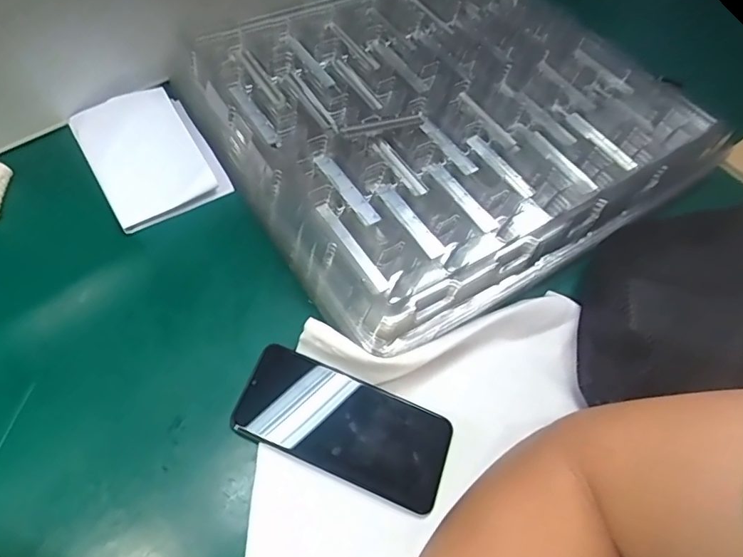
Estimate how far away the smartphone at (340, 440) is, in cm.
37.9
